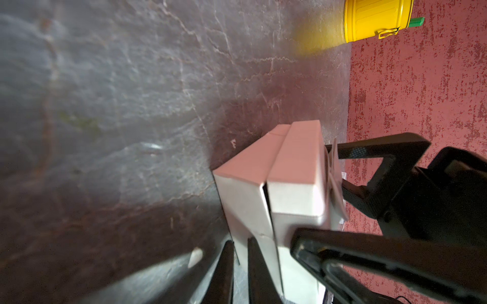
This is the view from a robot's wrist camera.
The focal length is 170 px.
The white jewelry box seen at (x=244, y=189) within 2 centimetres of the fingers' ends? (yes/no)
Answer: no
